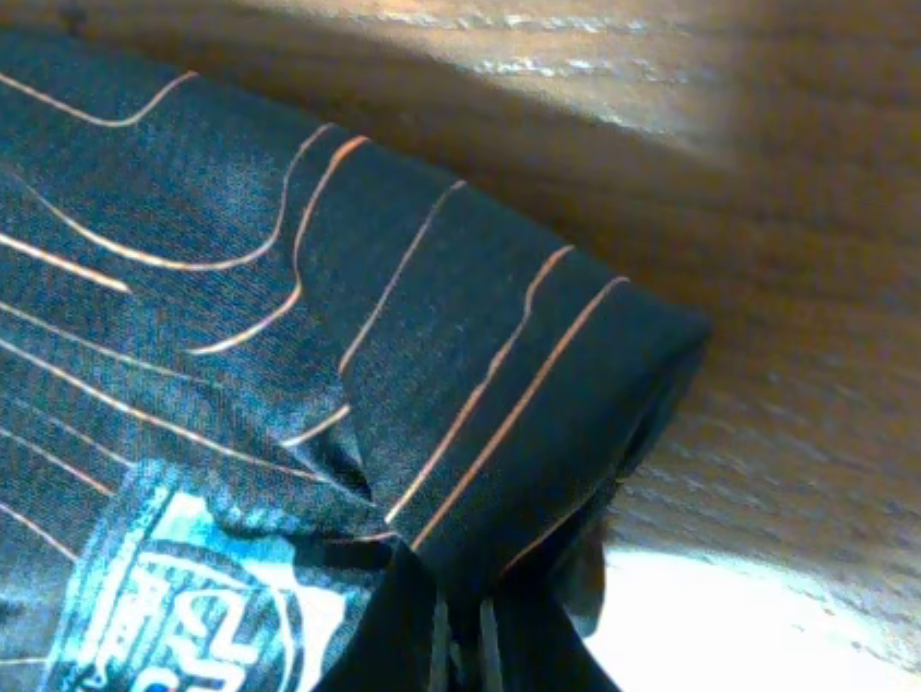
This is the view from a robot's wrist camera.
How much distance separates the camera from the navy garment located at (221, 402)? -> Close to 4.1 inches.
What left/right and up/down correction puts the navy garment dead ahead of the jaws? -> The move is 1.4 inches left and 0.6 inches up.
